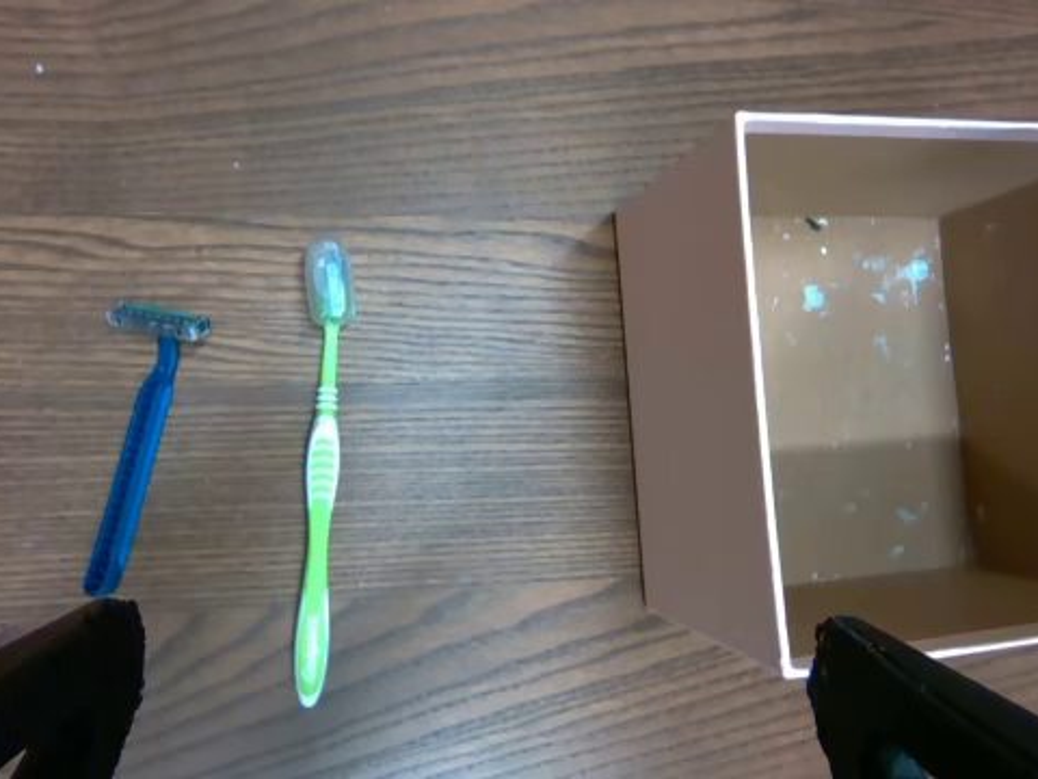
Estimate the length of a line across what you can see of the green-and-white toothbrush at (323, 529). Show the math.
Actual size ≈ 18.6 cm
Endpoints: (319, 698), (332, 239)
Size in the image = √((332 − 319)² + (698 − 239)²) = 459 px
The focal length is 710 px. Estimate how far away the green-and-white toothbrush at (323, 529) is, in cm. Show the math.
Depth = focal length × actual size / size in the image = 710 × 18.6 / 459 = 28.8 cm
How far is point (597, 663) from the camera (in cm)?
31.1
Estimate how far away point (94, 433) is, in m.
0.28
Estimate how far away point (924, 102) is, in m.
0.37
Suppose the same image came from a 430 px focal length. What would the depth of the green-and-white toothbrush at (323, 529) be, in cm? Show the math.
Depth = focal length × actual size / size in the image = 430 × 18.6 / 459 = 17.4 cm
